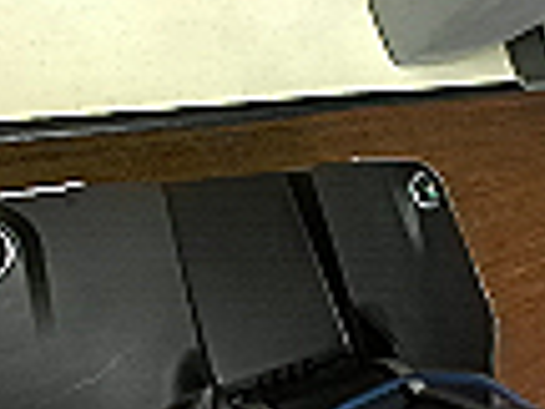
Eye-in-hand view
Of point 532,224 and point 285,214, the one with the larger depth is point 532,224.
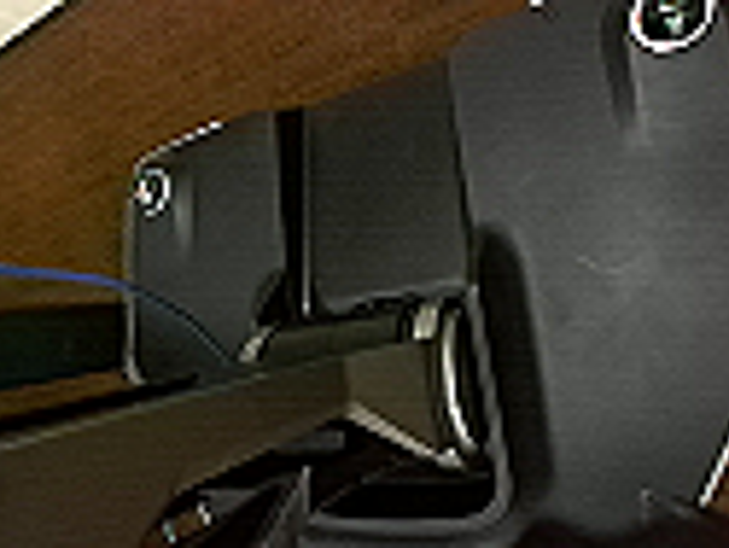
Of point 498,416 and point 154,282, the one with the larger depth is point 154,282.
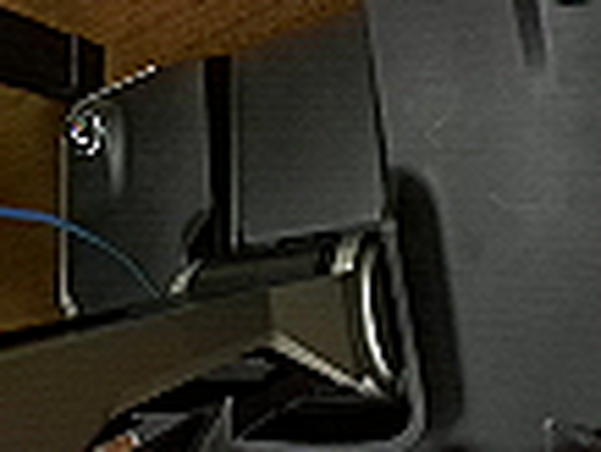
Of point 267,140 and point 449,416, the one with the larger depth is point 267,140.
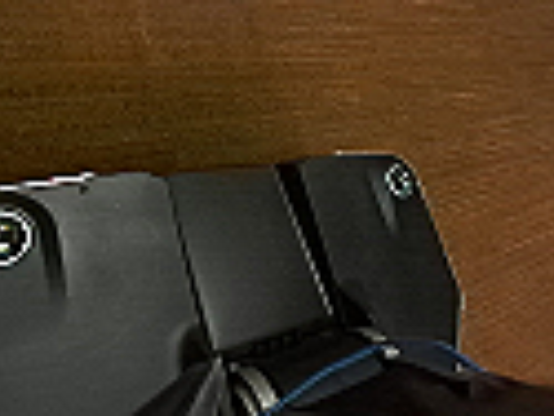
Of point 152,219 and point 135,50, the one with the larger depth is point 135,50.
